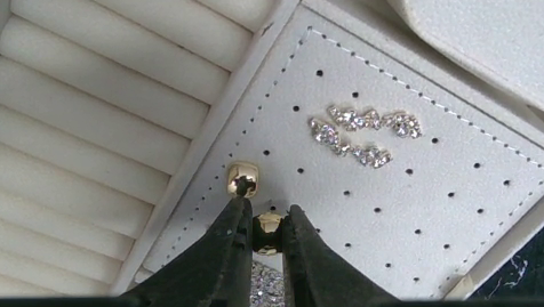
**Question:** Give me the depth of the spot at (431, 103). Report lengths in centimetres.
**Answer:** approx. 13.8 cm

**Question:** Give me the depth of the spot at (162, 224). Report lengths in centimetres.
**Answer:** approx. 15.5 cm

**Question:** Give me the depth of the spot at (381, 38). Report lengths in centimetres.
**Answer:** approx. 12.6 cm

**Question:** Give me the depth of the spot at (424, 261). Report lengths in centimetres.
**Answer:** approx. 16.5 cm

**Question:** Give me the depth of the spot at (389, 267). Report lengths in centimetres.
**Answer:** approx. 16.7 cm

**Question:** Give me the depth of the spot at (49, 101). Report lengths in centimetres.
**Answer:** approx. 14.2 cm

